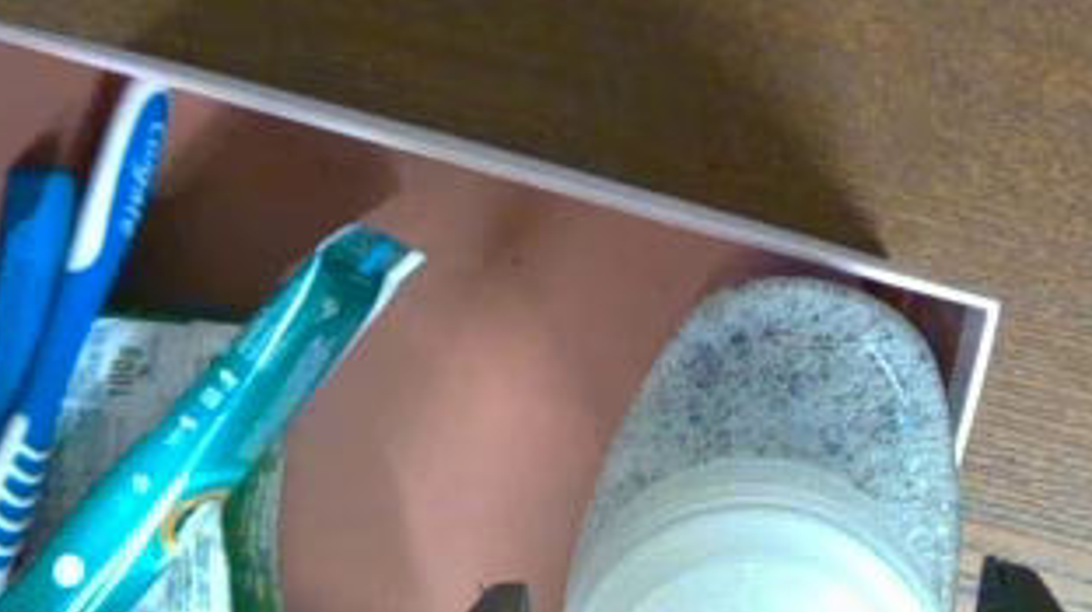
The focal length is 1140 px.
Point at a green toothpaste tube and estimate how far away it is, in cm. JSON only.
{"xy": [183, 473], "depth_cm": 22.0}
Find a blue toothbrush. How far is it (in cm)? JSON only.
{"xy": [1, 501], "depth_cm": 22.1}
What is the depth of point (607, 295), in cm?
27.0
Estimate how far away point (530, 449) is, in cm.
27.1
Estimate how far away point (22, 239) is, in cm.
23.2
